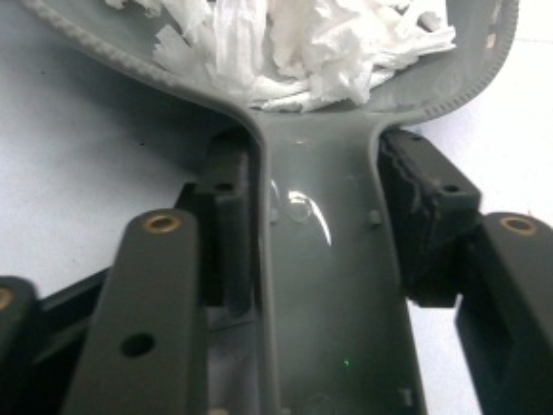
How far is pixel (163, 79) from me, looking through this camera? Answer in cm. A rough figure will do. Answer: 9 cm or so.
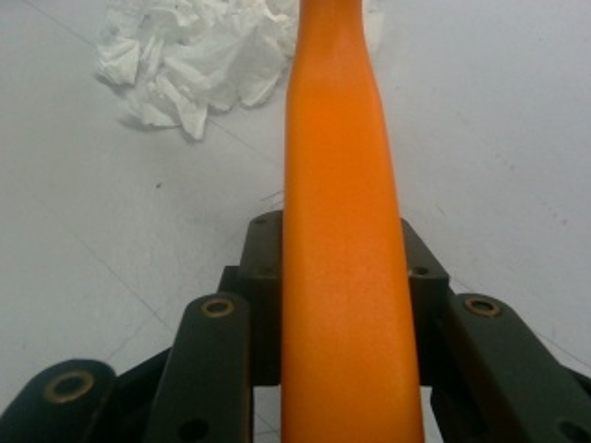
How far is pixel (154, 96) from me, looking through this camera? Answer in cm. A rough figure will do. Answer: 22 cm or so.
